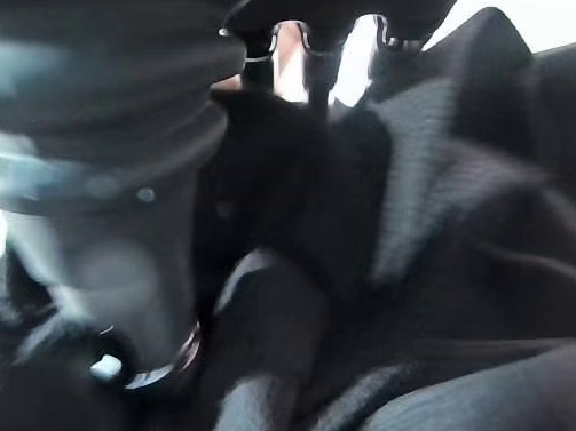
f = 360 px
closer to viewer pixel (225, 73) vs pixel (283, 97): Pixel (225, 73)
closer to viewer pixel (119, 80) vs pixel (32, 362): Pixel (119, 80)
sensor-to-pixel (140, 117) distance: 2.1 inches
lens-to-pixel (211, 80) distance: 2.4 inches
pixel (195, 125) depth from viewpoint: 2.4 inches
